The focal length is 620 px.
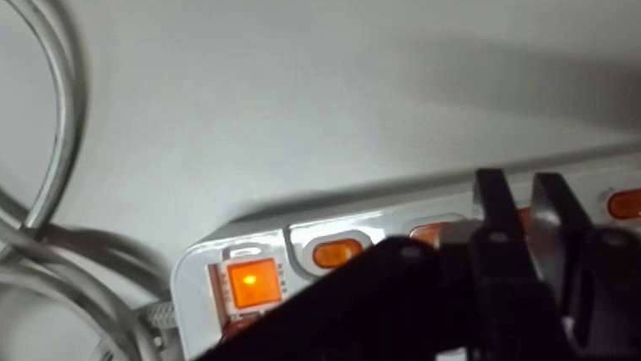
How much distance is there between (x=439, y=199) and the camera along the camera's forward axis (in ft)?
0.849

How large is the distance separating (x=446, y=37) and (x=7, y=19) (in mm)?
215

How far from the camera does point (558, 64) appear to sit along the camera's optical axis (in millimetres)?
274

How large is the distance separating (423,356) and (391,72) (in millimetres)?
187

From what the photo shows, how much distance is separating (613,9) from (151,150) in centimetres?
23.0

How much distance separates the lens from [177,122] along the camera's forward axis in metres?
0.316

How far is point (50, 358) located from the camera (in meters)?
0.348

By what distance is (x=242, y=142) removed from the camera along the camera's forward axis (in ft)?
1.018

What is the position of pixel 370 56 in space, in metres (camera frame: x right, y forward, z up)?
(0.024, 0.291, 0.059)

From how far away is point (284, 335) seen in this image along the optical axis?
0.326 ft

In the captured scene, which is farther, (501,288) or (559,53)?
(559,53)

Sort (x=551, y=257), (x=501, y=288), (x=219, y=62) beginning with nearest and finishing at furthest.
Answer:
1. (x=501, y=288)
2. (x=551, y=257)
3. (x=219, y=62)

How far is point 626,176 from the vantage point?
0.240 meters

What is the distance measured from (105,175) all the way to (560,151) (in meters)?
0.222

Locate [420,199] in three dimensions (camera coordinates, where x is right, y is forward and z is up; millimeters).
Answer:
(43, 264, -8)

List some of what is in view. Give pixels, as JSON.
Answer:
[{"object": "orange switch", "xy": [523, 219]}]

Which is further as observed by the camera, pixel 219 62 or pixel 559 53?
pixel 219 62

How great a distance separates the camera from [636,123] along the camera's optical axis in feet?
0.887
